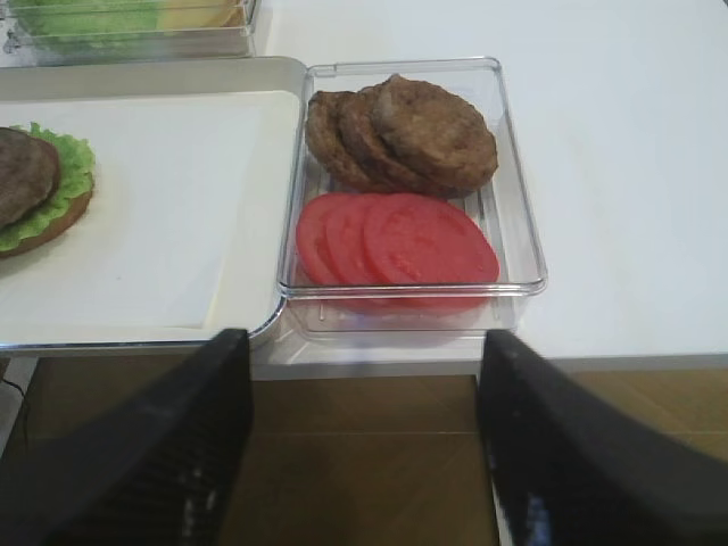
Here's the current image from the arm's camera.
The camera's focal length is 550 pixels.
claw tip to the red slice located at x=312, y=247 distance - 18.5 centimetres
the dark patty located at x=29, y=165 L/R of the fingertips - left
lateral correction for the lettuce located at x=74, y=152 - left 19.8 centimetres
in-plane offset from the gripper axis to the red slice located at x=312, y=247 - left 2.8 centimetres, down 3.9 centimetres
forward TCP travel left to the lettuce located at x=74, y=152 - 27.9 centimetres
